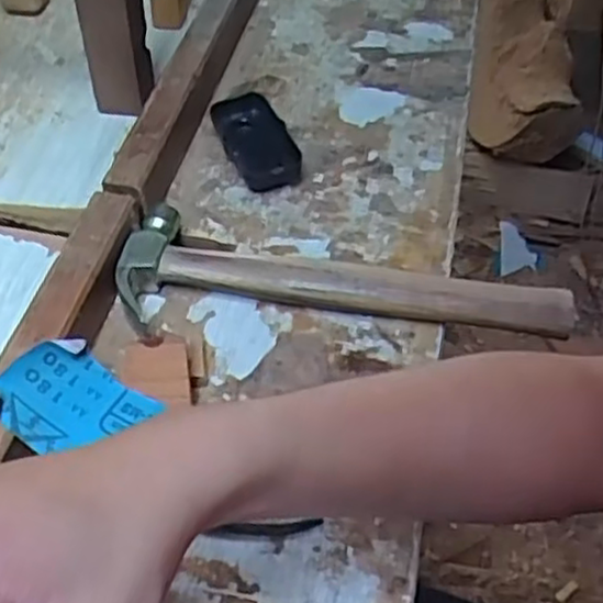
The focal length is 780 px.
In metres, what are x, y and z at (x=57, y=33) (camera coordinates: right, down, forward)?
(-0.273, -0.300, 0.846)

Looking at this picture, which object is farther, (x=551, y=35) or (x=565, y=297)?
(x=551, y=35)

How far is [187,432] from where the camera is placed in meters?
0.290

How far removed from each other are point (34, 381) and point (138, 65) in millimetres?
342

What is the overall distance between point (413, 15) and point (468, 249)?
0.804 m

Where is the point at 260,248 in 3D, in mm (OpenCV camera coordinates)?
(-31, -41, 601)

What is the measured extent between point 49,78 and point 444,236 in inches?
17.57

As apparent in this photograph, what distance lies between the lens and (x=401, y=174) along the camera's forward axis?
0.660 meters

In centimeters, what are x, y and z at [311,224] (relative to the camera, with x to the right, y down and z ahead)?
(0.8, -6.1, 61.9)

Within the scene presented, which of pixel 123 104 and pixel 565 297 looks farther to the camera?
pixel 123 104

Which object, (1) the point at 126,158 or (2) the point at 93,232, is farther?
(1) the point at 126,158

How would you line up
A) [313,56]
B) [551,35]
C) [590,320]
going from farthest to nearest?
[551,35] → [590,320] → [313,56]

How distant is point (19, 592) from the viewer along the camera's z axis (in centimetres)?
22.9

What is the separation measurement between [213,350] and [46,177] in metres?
0.258

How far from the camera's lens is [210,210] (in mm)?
632

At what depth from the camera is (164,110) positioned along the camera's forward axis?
0.650m

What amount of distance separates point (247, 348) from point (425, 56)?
0.400 meters

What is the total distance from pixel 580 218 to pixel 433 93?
1026 millimetres

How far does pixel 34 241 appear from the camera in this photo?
0.612m

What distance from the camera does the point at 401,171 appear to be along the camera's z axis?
26.07 inches

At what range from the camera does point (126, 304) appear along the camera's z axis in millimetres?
542

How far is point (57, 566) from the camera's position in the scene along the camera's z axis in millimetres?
235

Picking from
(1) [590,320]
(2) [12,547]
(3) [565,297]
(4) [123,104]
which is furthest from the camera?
(1) [590,320]
